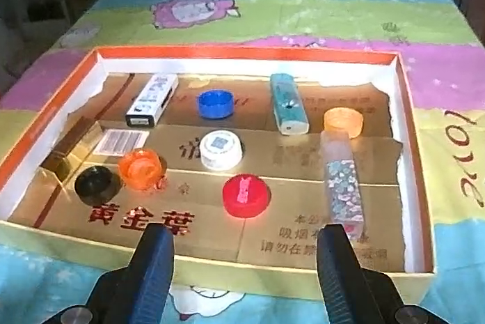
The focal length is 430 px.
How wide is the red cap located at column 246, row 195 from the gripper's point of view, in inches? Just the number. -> 1.3
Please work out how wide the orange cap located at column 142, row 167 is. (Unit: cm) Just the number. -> 3.4
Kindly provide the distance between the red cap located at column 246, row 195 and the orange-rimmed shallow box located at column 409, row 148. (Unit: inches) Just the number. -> 4.8
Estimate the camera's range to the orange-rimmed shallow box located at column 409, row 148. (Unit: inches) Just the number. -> 11.5
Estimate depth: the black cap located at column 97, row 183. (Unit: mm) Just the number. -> 295
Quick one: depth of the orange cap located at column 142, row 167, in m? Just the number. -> 0.306
